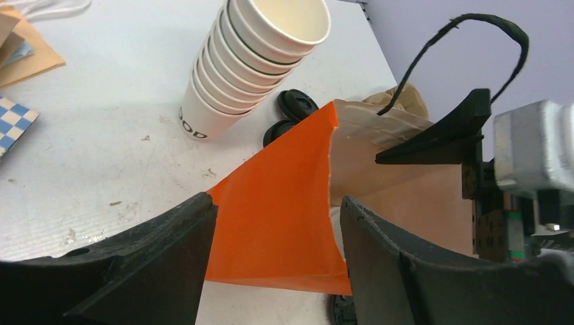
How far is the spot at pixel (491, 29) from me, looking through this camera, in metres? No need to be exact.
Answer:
0.65 m
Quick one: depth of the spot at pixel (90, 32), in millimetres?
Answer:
387 mm
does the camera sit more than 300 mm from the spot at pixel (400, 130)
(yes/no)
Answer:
no
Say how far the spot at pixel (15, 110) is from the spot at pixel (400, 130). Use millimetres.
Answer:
378 mm
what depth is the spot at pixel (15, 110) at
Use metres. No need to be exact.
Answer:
0.29 m
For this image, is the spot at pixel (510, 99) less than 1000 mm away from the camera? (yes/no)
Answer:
yes
